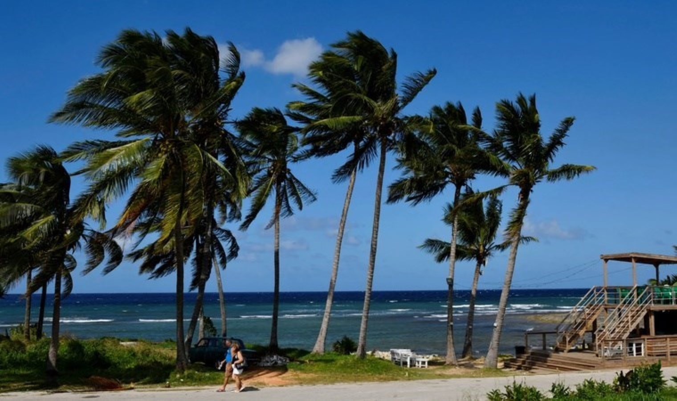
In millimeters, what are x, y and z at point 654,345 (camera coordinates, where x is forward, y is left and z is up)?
(25953, -12455, -5722)

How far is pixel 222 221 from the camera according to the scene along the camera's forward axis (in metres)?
32.7

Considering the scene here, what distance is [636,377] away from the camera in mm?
14547

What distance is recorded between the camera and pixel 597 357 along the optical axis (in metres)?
25.6

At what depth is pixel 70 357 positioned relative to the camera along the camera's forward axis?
24.3 metres

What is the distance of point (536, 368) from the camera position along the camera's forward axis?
26266 mm

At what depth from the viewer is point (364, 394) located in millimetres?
17828

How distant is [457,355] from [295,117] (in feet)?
68.1

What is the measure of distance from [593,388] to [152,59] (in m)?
14.5

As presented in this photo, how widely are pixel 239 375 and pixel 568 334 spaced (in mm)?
15612

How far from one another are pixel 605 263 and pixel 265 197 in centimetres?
1526

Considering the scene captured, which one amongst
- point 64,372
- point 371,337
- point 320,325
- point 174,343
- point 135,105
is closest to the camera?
point 135,105

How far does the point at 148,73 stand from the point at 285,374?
1055 centimetres

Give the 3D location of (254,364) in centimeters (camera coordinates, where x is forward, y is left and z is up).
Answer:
(2448, 311, -611)

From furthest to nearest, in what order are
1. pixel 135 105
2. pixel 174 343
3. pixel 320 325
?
pixel 320 325 → pixel 174 343 → pixel 135 105

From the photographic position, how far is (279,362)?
2442 centimetres

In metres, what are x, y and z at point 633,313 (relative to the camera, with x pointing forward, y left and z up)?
(27.59, -12.38, -4.74)

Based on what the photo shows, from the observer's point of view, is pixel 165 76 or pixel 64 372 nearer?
pixel 165 76

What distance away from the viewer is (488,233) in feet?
106

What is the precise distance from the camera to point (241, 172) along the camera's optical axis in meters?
21.4

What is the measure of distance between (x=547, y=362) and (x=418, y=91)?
1200 cm

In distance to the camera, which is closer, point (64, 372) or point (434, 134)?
point (64, 372)
